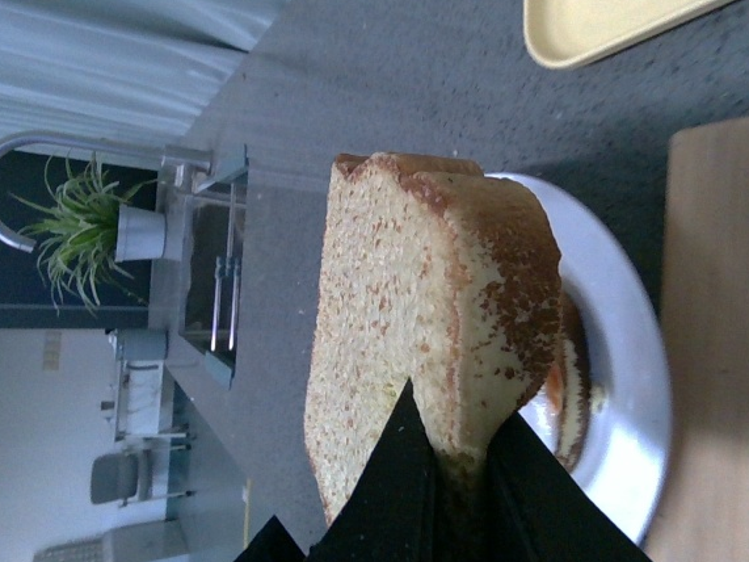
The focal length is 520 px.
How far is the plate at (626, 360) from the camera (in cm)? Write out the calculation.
True size ≈ 13.1 cm
Edges: (555, 185), (649, 524)
Apparent size = √((649 - 555)² + (524 - 185)²) = 352 px
Depth = focal length × true size / apparent size = 520 × 13.1 / 352 = 19.4 cm
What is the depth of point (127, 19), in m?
0.76
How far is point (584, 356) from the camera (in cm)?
21.6
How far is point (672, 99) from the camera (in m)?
0.21
